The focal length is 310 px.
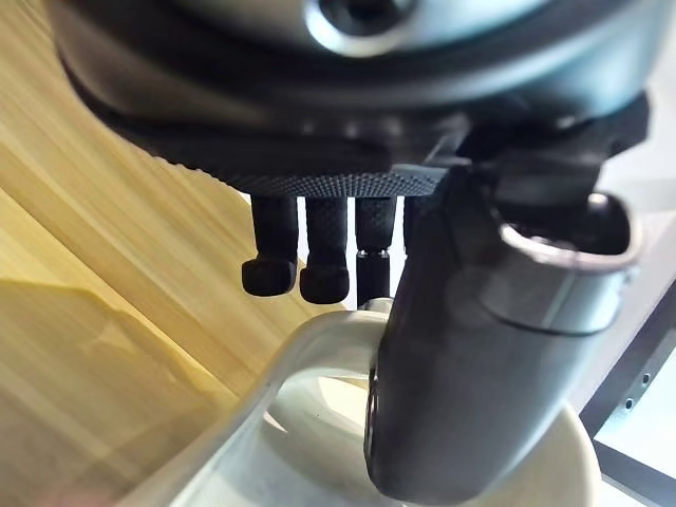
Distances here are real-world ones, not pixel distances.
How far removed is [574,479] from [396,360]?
0.085 metres

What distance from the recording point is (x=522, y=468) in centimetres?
9.1

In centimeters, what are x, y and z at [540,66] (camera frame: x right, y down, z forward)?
(2.1, -2.3, 3.5)

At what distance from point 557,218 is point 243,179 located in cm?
6.0

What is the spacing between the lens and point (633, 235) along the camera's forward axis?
37 mm

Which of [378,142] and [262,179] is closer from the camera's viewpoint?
[378,142]

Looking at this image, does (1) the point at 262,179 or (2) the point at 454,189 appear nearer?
(2) the point at 454,189

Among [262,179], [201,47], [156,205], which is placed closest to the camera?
[201,47]

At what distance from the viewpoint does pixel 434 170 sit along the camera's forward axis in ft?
0.211

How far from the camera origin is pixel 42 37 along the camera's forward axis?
100 mm

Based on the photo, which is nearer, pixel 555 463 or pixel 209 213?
pixel 555 463

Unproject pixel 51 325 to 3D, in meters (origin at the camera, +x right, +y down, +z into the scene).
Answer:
(-0.094, 0.018, 0.099)

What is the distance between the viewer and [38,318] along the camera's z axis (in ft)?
0.314

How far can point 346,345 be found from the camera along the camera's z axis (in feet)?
0.258

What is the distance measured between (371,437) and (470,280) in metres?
0.040

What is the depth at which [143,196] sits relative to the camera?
11.4cm

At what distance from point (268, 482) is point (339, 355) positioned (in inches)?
2.07

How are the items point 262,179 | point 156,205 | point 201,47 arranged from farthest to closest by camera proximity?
1. point 156,205
2. point 262,179
3. point 201,47

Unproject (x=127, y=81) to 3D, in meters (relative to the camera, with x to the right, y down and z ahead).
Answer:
(-0.027, -0.023, 0.038)

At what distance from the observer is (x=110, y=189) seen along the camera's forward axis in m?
0.110

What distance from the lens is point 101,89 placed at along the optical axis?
4.1cm

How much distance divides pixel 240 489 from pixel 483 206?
10.8 centimetres
